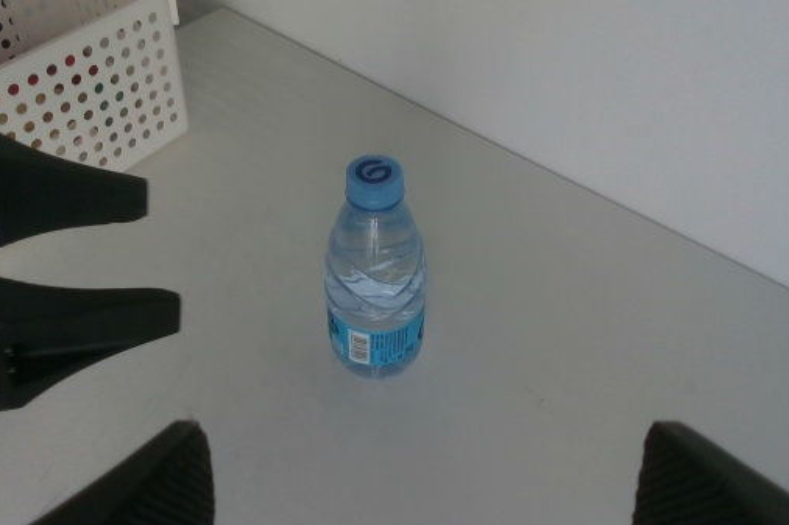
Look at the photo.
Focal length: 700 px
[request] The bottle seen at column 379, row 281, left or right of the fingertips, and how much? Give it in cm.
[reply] left by 1.3
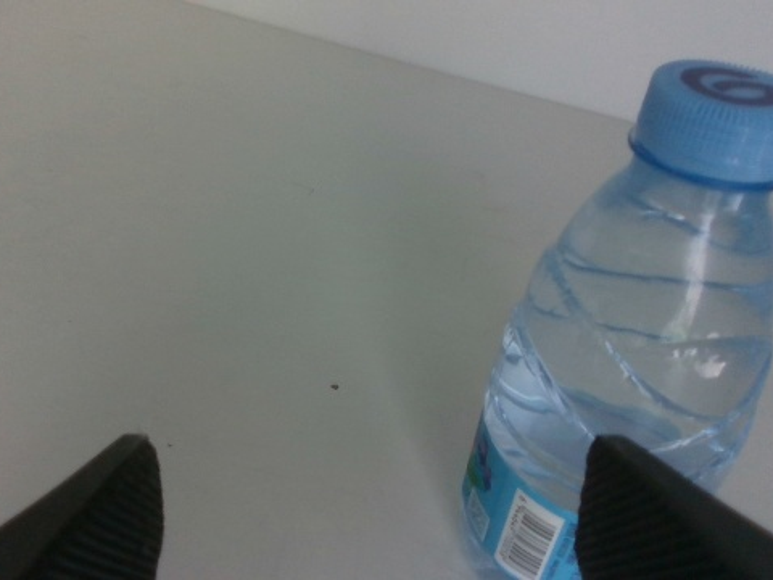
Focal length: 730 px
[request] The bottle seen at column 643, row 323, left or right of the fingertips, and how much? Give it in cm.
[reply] right by 6.0
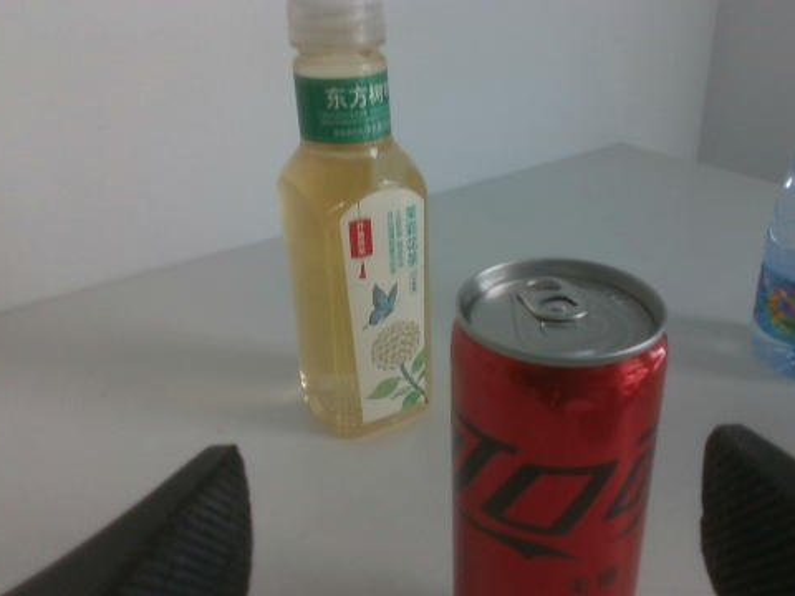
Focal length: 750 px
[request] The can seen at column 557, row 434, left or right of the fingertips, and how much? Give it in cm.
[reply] right by 1.9
